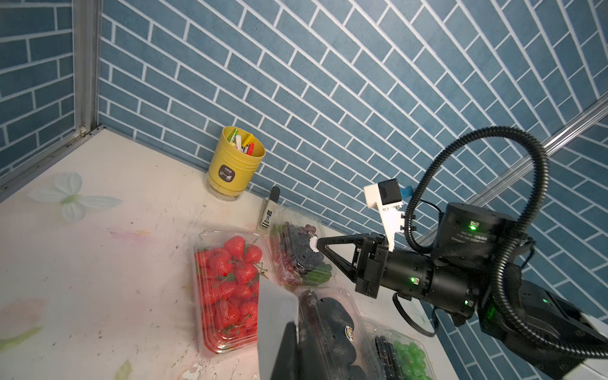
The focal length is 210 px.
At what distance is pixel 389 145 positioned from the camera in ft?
2.108

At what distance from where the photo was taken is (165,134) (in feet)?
1.787

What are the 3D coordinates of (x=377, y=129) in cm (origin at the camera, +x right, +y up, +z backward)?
(23.1, 19.6, -60.7)

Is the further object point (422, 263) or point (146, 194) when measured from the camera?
point (146, 194)

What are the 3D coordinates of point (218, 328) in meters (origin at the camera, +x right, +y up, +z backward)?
(-0.114, -0.171, -0.311)

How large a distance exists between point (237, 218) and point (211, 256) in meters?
0.187

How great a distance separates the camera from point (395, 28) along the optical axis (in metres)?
0.459

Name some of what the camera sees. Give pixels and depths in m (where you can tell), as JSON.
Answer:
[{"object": "small white sticker", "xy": [312, 244]}, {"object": "dark grape box", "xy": [296, 255], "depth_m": 0.463}, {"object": "marker", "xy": [268, 211], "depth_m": 0.577}]

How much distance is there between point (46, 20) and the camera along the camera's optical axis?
370 mm

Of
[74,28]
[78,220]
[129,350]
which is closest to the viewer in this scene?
[129,350]

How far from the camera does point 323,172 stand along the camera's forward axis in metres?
0.686

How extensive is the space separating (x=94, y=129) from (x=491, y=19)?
36.44 inches

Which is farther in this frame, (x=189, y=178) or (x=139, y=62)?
(x=189, y=178)

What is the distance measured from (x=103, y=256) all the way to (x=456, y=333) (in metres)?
0.982

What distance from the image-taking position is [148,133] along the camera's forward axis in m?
0.536

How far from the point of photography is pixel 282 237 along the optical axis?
1.672ft

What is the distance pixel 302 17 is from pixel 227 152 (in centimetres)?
30.2

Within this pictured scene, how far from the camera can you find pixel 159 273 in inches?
14.58
